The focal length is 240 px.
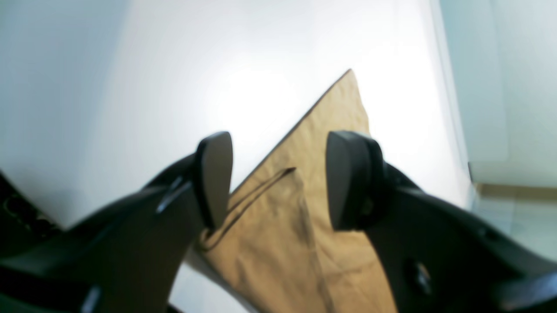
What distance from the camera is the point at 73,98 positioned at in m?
0.148

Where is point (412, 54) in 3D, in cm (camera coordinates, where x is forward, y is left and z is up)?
(48.1, -26.4, 21.5)

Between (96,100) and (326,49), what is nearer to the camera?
(96,100)

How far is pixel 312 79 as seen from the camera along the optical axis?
0.289 meters

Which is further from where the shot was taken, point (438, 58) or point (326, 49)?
point (438, 58)

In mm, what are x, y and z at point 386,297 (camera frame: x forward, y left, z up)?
(398, -175, -234)

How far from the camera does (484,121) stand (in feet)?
2.291

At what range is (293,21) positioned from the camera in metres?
0.269

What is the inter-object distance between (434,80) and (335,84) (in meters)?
0.398

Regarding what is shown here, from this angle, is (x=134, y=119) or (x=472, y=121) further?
(x=472, y=121)

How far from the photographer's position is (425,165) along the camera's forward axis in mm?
518

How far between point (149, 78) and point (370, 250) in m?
0.370

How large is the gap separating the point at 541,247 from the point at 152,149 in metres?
1.053

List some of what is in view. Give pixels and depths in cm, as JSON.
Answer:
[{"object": "shirt", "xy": [304, 173], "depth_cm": 27.8}]

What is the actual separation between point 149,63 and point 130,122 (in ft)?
0.154

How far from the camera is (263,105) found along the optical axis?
0.241 m

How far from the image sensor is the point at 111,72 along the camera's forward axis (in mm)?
161

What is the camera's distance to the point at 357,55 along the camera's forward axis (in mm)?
351
